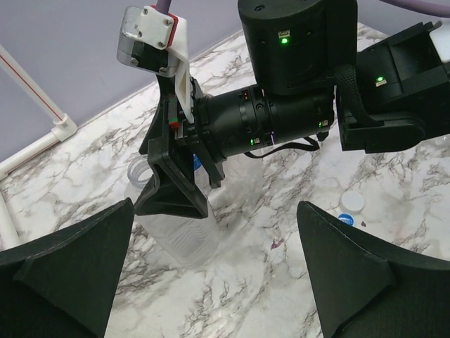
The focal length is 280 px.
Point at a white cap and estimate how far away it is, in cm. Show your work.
Location: (352, 203)
Opposite edges: (340, 198), (363, 206)
Apparent size = √((363 - 340)² + (206 - 198)²) = 24 px
Actual size ≈ 3.9 cm
Depth = focal length · actual size / apparent size = 280 · 3.9 / 24 = 45.5 cm
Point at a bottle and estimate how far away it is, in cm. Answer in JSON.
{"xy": [190, 239], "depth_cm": 35.6}
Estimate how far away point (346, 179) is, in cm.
49.9
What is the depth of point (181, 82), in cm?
20.0
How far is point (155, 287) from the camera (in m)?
0.440
